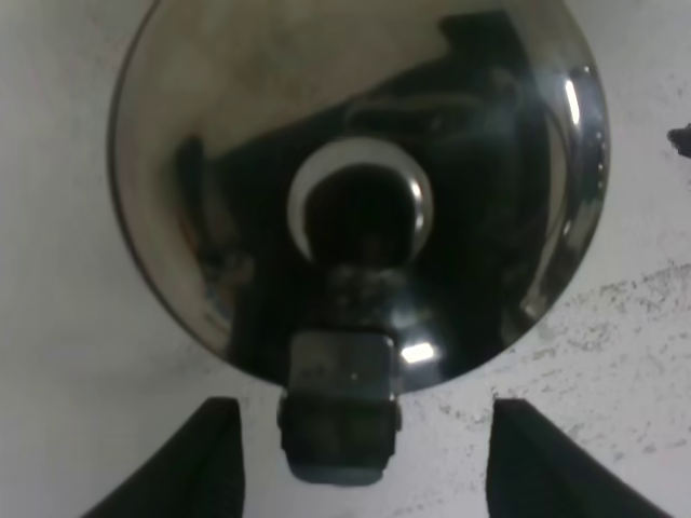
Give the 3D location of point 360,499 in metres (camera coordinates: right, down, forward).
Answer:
(0.003, 0.079, 0.220)

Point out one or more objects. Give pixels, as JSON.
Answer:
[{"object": "stainless steel teapot", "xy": [356, 161]}]

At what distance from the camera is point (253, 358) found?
4.05 inches

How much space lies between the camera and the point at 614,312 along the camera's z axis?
197mm

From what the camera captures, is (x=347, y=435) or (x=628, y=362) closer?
(x=347, y=435)

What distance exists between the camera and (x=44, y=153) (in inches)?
7.57

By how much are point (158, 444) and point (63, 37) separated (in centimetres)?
12.9

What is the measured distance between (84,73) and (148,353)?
0.09 meters

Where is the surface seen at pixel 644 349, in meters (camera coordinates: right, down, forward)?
(0.089, 0.026, 0.200)

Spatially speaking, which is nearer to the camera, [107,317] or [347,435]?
[347,435]

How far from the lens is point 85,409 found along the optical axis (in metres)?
0.22

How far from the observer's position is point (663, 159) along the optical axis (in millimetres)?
183

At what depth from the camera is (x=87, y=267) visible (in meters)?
0.20

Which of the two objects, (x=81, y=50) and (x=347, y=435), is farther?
(x=81, y=50)

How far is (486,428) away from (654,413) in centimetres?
5.2

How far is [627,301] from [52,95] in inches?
6.96

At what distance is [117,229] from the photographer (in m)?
0.20

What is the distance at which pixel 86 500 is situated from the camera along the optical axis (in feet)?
0.74
